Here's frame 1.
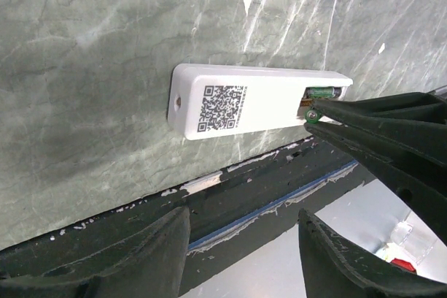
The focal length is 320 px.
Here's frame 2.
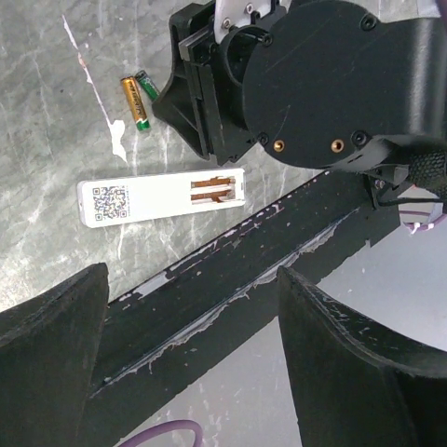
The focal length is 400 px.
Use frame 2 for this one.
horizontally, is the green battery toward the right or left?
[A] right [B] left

B

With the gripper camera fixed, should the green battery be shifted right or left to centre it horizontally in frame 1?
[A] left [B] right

A

